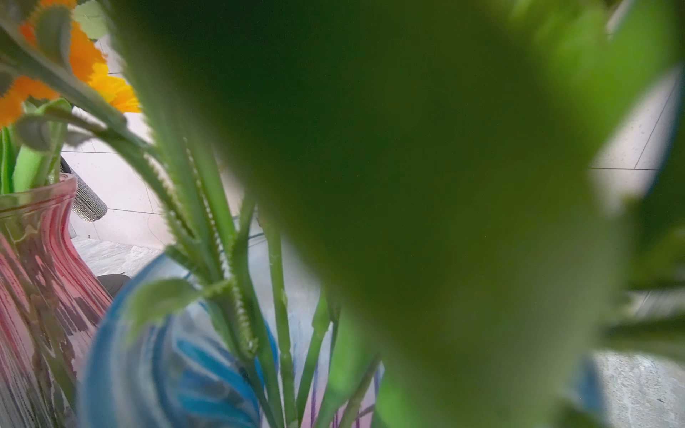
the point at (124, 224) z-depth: 56.6 centimetres
